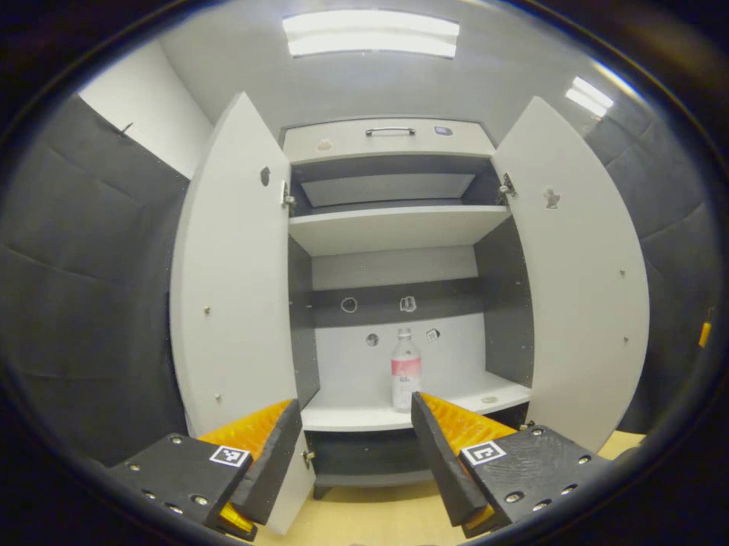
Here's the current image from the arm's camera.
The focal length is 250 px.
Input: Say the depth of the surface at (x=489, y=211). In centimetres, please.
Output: 47.5 cm
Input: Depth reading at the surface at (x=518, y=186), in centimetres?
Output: 40.8 cm
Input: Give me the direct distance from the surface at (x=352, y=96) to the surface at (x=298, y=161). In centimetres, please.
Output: 185.9 cm
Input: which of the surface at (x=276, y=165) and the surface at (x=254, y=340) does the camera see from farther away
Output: the surface at (x=276, y=165)
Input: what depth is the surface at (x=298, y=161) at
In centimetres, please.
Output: 48.8 cm
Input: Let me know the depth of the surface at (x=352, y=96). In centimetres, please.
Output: 160.7 cm
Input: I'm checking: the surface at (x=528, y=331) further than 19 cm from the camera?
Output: yes
